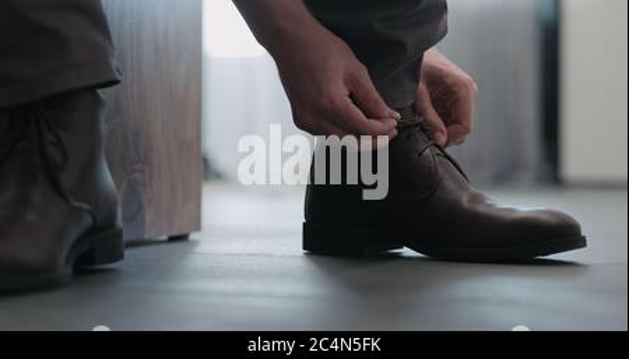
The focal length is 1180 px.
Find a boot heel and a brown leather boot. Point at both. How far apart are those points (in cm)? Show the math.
Boot heel: pixel (344, 240), depth ≈ 125.6 cm
Brown leather boot: pixel (429, 213), depth ≈ 119.5 cm
Gap in the image plane ≈ 9.0 cm
Depth gap = 125.6 − 119.5 = 6.1 cm
Total distance = √(gap in the image plane² + depth gap²) = √(9.0² + 6.1²) = 10.9 cm
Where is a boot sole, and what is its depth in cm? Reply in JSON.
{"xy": [393, 242], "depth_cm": 122.7}
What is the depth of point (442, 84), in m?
1.334
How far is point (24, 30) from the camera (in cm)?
107.3
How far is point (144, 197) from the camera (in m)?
1.456
